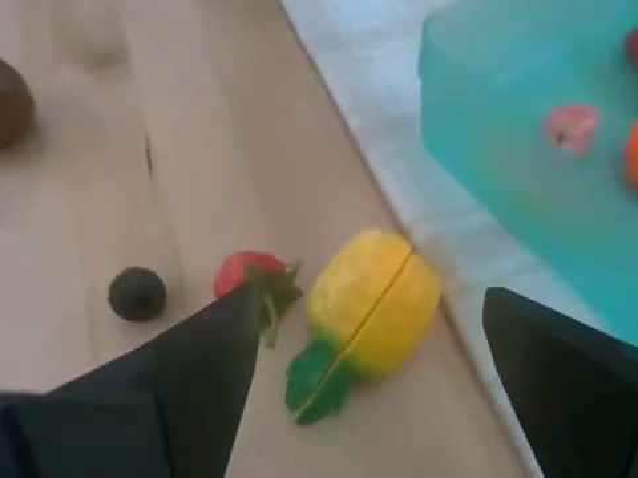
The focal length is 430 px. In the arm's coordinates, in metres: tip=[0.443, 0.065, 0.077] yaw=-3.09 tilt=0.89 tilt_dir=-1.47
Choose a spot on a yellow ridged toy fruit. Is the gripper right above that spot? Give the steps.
Yellow ridged toy fruit: at (375, 290)
Spot straight below the gripper: (374, 365)
Gap right in the image ≈ 0.000 m
Gap up in the image ≈ 0.023 m
Image right, in the arm's axes = (cos(yaw), sin(yaw)) = (cos(-3.09), sin(-3.09)) = (-0.999, -0.052)
Image up, in the arm's axes = (-sin(yaw), cos(yaw)) = (0.052, -0.999)
Move = gap right × image right + gap up × image up = 0.000 × (-0.999, -0.052) + 0.023 × (0.052, -0.999) = (0.001, -0.023) m
Target = tip + move = (0.443, 0.065) + (0.001, -0.023) = (0.444, 0.042) m
Distance to move = √(0.001² + (-0.023)²) = 0.023 m
Lined up (within 0.02 m)? 0.023 ≥ 0.02, so no
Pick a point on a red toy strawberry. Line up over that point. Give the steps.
Red toy strawberry: at (254, 267)
Spot straight below the gripper: (374, 365)
Gap right in the image ≈ -0.050 m
Gap up in the image ≈ 0.041 m
Image right, in the arm's axes = (cos(yaw), sin(yaw)) = (cos(-3.09), sin(-3.09)) = (-0.999, -0.052)
Image up, in the arm's axes = (-sin(yaw), cos(yaw)) = (0.052, -0.999)
Move = gap right × image right + gap up × image up = -0.050 × (-0.999, -0.052) + 0.041 × (0.052, -0.999) = (0.052, -0.038) m
Target = tip + move = (0.443, 0.065) + (0.052, -0.038) = (0.495, 0.027) m
Distance to move = √(0.052² + (-0.038)²) = 0.064 m
Lined up before moving (within 0.02 m)? 0.064 ≥ 0.02, so no
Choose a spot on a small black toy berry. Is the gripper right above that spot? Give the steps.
Small black toy berry: at (136, 290)
Spot straight below the gripper: (374, 365)
Gap right in the image ≈ -0.101 m
Gap up in the image ≈ 0.032 m
Image right, in the arm's axes = (cos(yaw), sin(yaw)) = (cos(-3.09), sin(-3.09)) = (-0.999, -0.052)
Image up, in the arm's axes = (-sin(yaw), cos(yaw)) = (0.052, -0.999)
Move = gap right × image right + gap up × image up = -0.101 × (-0.999, -0.052) + 0.032 × (0.052, -0.999) = (0.103, -0.027) m
Target = tip + move = (0.443, 0.065) + (0.103, -0.027) = (0.546, 0.038) m
Distance to move = √(0.103² + (-0.027)²) = 0.106 m
Lined up (within 0.02 m)? 0.106 ≥ 0.02, so no
